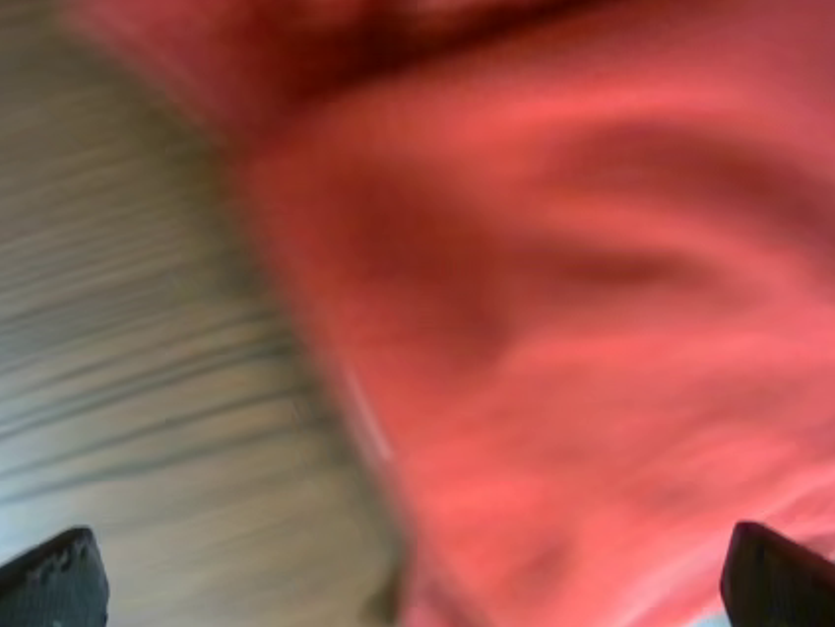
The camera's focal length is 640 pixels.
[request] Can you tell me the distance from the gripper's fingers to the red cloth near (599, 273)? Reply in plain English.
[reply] 6.2 cm in a straight line.
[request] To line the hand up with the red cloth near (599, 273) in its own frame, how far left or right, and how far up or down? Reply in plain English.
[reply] It's 3.5 cm to the right and 2.9 cm up.
